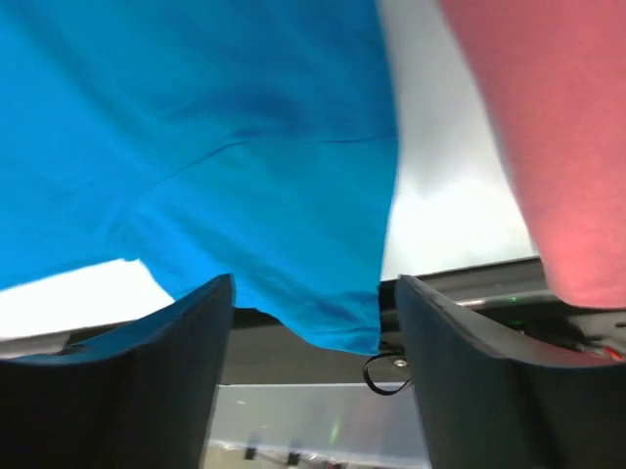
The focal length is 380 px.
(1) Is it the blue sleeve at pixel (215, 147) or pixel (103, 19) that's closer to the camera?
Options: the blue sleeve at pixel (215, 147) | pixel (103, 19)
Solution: pixel (103, 19)
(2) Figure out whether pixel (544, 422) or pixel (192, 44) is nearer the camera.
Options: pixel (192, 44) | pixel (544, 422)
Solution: pixel (544, 422)
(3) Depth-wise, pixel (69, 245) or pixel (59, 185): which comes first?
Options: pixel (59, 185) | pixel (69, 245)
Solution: pixel (59, 185)
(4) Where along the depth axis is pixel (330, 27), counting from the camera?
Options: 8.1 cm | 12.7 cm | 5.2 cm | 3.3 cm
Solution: 12.7 cm
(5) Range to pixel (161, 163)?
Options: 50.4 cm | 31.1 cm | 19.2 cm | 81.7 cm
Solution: 19.2 cm
